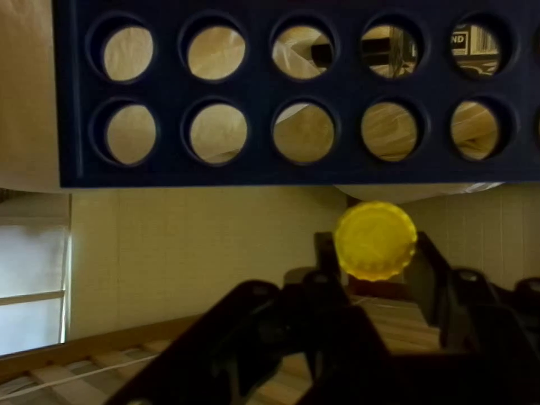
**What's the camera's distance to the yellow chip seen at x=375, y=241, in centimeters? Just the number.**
15.8

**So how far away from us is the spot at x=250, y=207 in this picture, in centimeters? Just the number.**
165.7

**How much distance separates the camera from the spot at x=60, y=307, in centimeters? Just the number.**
120.2

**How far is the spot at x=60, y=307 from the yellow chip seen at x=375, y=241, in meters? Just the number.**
1.250

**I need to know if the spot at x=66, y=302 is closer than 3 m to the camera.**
yes

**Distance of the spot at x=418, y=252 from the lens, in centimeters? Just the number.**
14.8

